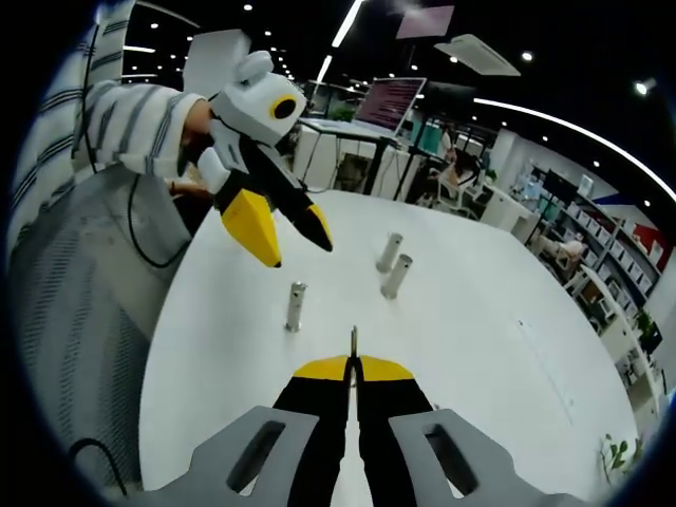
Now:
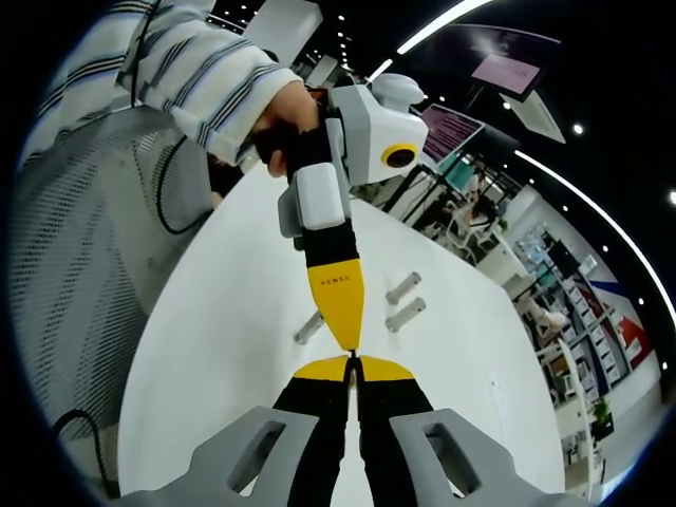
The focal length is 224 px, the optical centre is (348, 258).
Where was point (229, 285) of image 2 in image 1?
[217, 297]
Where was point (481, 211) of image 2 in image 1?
[464, 168]
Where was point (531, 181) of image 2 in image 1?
[504, 123]
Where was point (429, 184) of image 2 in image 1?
[405, 158]
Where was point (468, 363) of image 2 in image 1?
[486, 310]
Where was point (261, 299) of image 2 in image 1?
[248, 300]
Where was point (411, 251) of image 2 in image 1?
[395, 220]
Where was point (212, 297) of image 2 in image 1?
[203, 310]
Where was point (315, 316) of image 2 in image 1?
[292, 296]
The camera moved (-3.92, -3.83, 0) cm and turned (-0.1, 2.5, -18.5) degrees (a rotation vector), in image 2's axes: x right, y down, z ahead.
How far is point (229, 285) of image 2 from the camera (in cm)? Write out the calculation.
In image 1: (217, 297)
Lens distortion: too large to triangulate
Depth ≈ 22.3 cm
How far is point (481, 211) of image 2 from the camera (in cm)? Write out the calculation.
In image 1: (464, 168)
Lens distortion: too large to triangulate
Depth ≈ 199.2 cm
